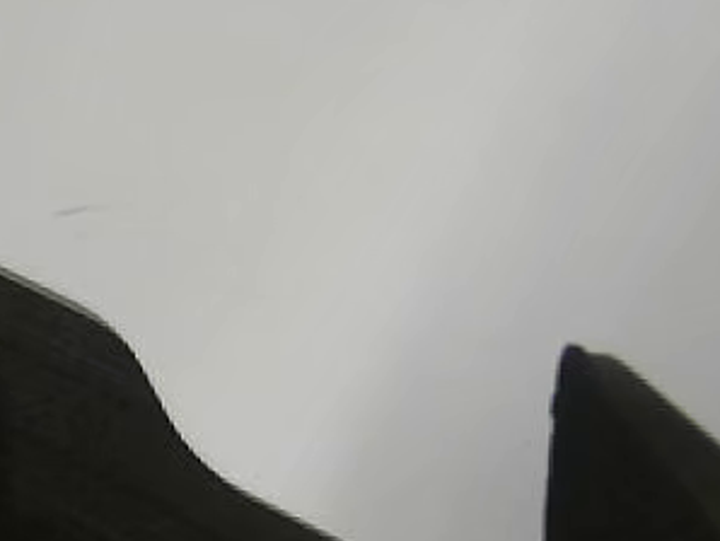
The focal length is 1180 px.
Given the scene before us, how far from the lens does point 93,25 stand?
0.353 m

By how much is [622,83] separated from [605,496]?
0.827 ft

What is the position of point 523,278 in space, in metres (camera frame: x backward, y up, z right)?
(-0.324, -0.002, 0.044)

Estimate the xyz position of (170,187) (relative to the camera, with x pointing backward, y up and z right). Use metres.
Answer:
(-0.335, 0.024, -0.054)

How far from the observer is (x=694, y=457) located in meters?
0.099

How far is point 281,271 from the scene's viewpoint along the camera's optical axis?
0.326m

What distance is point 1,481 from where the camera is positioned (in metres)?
0.117

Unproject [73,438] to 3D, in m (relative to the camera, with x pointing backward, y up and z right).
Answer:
(-1.098, -0.156, -0.266)

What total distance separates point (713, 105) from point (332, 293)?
12.0 cm

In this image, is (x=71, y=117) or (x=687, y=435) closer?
(x=687, y=435)

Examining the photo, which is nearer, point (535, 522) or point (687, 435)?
point (687, 435)

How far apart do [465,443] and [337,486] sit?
35 mm

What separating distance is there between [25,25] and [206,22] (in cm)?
5.6

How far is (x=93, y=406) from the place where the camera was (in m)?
1.106

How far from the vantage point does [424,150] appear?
337mm

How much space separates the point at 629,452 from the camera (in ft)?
0.328

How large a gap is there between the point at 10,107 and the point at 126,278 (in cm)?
6.7

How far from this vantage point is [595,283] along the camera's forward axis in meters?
0.323

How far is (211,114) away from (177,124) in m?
0.010

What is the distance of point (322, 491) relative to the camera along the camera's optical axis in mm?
307

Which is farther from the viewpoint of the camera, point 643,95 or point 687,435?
point 643,95
